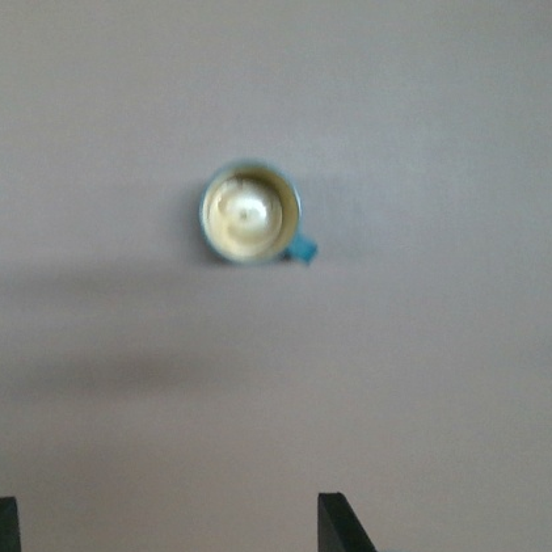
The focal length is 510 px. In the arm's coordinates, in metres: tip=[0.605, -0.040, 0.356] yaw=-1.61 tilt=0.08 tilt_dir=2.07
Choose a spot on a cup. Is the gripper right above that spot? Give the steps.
Cup: pixel (251, 210)
Going straight down, the gripper lands at: (213, 320)
Offset right in the image ~ 0.039 m
Offset up in the image ~ 0.109 m
Image right, in the arm's axes = (cos(yaw), sin(yaw)) = (cos(-1.61), sin(-1.61)) = (-0.039, -0.999)
Image up, in the arm's axes = (-sin(yaw), cos(yaw)) = (0.999, -0.039)
Move = offset right * image right + offset up * image up = 0.039 * (-0.039, -0.999) + 0.109 * (0.999, -0.039) = (0.107, -0.043) m
New position = tip + move = (0.605, -0.040) + (0.107, -0.043) = (0.712, -0.083) m
Length of the move = sqrt(0.107**2 + (-0.043)**2) = 0.115 m
Lined up (within 0.02 m)? 0.115 >= 0.02, so no
